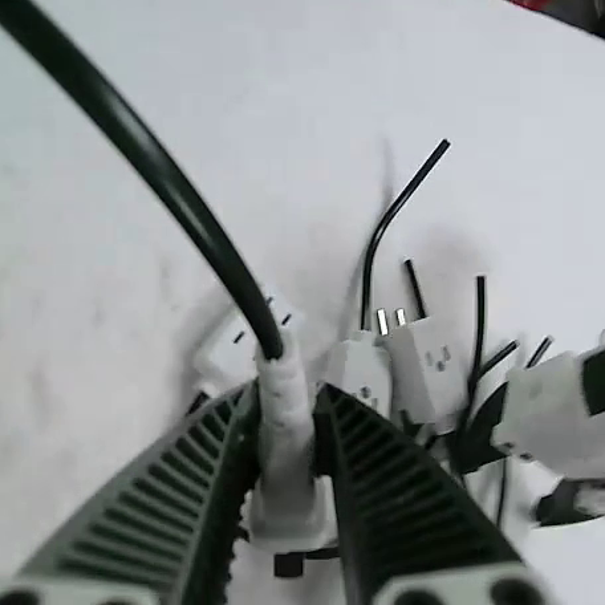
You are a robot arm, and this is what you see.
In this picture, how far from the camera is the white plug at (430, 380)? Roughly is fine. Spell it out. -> Eleven inches
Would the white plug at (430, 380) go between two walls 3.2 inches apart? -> Yes
